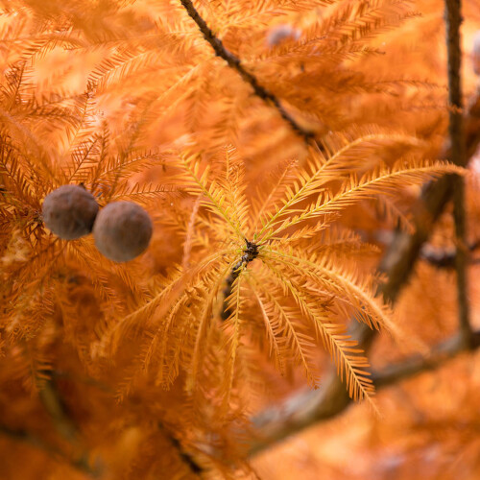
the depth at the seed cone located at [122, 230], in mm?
277
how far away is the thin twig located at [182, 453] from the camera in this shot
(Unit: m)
0.370
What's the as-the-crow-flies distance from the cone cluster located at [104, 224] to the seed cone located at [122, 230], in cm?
0.8
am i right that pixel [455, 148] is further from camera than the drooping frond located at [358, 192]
yes
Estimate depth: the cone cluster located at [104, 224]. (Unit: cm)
27.9
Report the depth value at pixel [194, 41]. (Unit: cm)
35.2
